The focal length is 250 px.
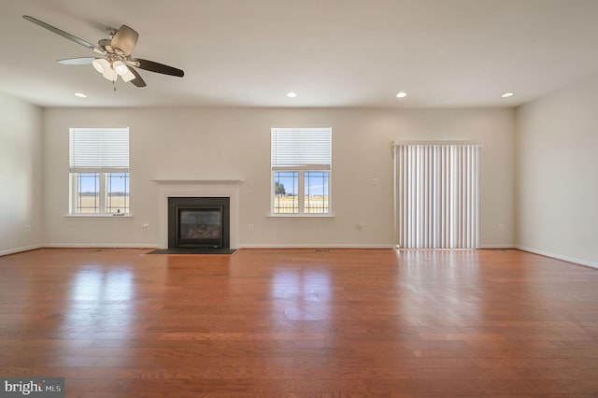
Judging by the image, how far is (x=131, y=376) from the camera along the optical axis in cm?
139

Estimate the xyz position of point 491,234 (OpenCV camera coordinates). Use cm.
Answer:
(384, 70, 504)

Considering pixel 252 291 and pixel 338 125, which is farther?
pixel 338 125

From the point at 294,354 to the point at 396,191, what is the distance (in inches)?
162

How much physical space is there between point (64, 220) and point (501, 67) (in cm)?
797

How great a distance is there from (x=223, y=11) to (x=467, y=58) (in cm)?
299

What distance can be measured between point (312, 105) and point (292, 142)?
81cm

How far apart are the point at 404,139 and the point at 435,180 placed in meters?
1.03

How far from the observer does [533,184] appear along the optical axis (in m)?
4.67

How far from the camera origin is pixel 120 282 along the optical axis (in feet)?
9.83

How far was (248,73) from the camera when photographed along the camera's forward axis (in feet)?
11.9

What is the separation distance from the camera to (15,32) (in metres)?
2.71

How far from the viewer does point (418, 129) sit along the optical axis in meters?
5.09

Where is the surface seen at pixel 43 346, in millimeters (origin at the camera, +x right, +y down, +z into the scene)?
(-1707, 983, 1685)

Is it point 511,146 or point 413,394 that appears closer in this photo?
point 413,394

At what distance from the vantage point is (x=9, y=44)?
2.93 metres

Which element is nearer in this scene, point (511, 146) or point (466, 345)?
point (466, 345)

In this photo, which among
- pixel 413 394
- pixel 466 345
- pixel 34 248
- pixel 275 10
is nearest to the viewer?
pixel 413 394

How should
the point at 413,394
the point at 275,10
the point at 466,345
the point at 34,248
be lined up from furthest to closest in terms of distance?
the point at 34,248
the point at 275,10
the point at 466,345
the point at 413,394

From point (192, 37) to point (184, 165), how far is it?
2773mm

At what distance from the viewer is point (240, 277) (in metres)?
3.23

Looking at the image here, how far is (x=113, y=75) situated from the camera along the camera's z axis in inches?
105

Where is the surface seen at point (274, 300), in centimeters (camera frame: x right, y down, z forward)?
(-24, 99, 247)
